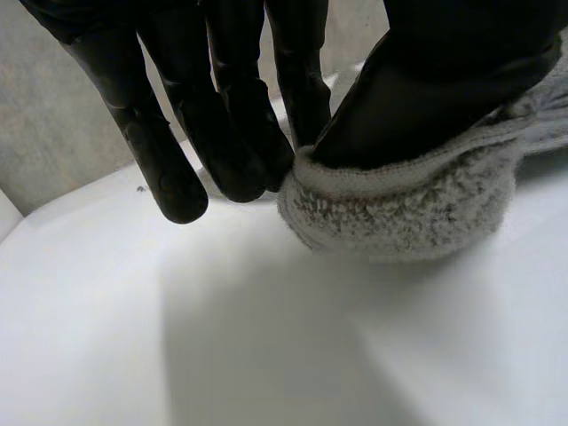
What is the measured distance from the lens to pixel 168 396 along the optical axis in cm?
17.0

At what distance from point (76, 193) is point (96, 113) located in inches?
5.21

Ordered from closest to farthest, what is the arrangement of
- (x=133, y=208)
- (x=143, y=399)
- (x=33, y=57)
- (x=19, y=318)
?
(x=143, y=399)
(x=19, y=318)
(x=133, y=208)
(x=33, y=57)

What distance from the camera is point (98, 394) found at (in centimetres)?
18.6

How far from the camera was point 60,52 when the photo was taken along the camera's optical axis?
50.7 centimetres

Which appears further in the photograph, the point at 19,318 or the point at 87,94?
the point at 87,94

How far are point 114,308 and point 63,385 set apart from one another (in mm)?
58

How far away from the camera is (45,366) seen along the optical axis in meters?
0.218

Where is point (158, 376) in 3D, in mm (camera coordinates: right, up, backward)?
(-67, -85, -183)

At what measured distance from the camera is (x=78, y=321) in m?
0.247

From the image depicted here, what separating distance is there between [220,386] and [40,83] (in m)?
0.555

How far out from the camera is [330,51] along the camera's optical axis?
24.94 inches

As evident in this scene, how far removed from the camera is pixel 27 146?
1.758ft

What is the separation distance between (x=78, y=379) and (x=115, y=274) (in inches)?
4.03

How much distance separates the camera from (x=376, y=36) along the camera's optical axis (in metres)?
0.651

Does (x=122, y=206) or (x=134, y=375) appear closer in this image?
(x=134, y=375)

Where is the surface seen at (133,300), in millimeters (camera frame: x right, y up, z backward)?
(-109, -61, -249)

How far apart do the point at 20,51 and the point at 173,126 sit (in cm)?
22.6

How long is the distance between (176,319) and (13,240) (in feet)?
1.280

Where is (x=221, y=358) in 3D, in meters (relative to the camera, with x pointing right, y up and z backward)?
(-0.033, -0.074, -0.180)

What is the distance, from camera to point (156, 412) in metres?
0.165

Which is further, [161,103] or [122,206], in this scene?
[161,103]

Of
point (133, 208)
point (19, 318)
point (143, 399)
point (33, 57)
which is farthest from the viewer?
point (33, 57)
